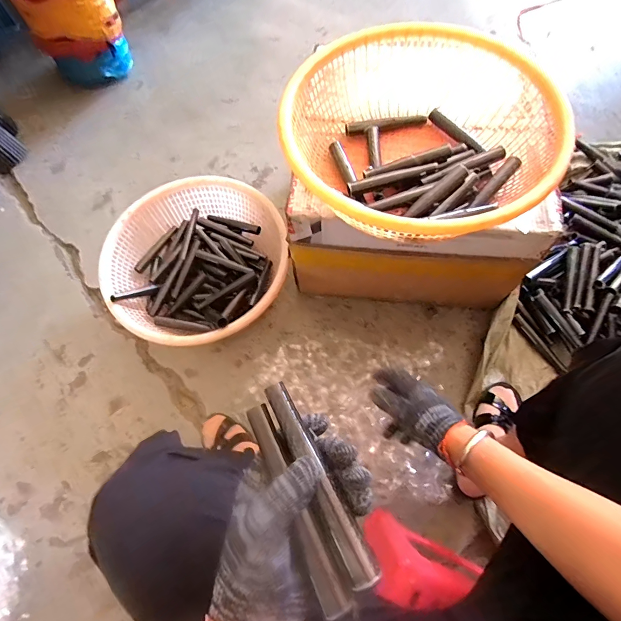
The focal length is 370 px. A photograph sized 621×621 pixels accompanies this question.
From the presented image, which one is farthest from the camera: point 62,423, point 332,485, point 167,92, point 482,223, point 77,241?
point 167,92

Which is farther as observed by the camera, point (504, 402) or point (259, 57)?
point (259, 57)

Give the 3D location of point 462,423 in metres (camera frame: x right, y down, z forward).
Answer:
(0.172, 0.128, 0.422)

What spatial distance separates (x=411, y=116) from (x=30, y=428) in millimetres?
998

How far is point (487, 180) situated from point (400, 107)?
0.744ft

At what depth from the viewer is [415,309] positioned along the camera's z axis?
2.824 feet

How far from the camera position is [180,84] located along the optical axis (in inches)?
45.46

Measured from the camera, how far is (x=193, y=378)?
83.6 centimetres

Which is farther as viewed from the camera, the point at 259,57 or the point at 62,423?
the point at 259,57

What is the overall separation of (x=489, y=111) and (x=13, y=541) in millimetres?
1162

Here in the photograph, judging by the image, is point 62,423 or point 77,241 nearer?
point 62,423

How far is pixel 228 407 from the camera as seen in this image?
800 mm

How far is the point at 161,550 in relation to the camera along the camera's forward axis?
0.302m

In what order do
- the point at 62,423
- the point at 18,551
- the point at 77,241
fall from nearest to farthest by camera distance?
the point at 18,551, the point at 62,423, the point at 77,241

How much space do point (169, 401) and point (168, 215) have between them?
44.8cm

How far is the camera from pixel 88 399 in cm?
82.3

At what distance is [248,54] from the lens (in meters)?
1.207

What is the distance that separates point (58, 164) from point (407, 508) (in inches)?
50.93

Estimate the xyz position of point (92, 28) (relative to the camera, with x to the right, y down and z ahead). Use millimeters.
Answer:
(-598, -776, 1028)

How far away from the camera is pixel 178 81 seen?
1.159 metres

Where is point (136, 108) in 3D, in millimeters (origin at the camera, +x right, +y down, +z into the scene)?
(-506, -587, 1083)

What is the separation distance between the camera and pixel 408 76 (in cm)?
66.7

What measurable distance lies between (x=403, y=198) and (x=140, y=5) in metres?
1.412
